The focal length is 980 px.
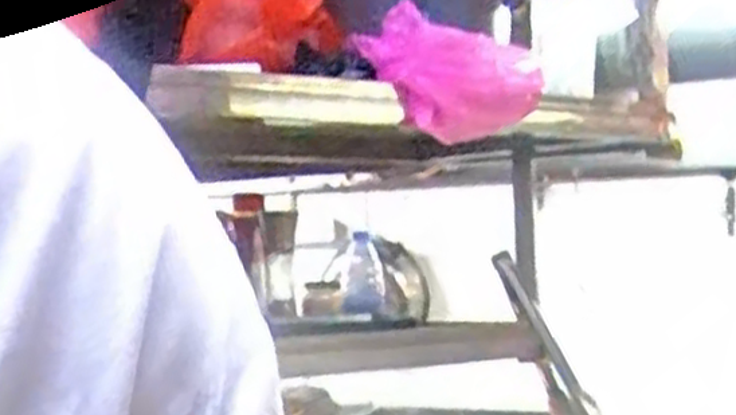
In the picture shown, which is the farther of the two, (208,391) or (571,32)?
(571,32)

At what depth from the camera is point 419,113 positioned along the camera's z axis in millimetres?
1111

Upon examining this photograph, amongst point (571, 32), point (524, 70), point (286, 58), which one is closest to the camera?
point (286, 58)

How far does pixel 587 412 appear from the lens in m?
1.332

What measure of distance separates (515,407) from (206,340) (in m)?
2.455

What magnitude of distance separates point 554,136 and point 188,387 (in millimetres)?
1181

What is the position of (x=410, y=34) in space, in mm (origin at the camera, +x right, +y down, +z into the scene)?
(48, -195, 1106)

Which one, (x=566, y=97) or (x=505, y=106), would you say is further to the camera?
(x=566, y=97)

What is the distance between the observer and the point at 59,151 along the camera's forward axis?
0.222 m

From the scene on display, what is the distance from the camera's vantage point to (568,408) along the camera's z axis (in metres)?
1.382

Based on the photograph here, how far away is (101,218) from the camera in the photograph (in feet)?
0.730

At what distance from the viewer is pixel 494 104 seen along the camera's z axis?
1.129 m

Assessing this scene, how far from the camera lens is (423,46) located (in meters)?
1.123

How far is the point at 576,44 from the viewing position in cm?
130.6

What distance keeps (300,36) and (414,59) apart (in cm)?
13.4

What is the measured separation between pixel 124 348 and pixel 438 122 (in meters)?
0.908

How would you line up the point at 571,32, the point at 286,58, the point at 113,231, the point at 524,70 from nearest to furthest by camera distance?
the point at 113,231, the point at 286,58, the point at 524,70, the point at 571,32

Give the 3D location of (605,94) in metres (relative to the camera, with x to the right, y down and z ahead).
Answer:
(0.318, -0.151, 1.315)

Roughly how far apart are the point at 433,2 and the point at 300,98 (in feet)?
0.708

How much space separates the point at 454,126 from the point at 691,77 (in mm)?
1845

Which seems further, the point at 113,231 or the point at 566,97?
the point at 566,97

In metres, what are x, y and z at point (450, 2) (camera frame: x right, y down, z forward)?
(0.099, -0.245, 1.172)

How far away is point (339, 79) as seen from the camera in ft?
3.605
